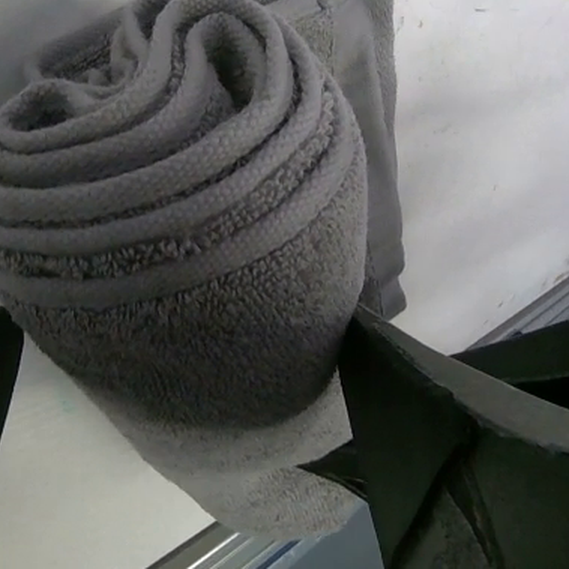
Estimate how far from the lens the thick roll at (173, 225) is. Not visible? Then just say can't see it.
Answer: ~9.4 cm
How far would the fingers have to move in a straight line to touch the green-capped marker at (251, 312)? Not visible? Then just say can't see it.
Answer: can't see it
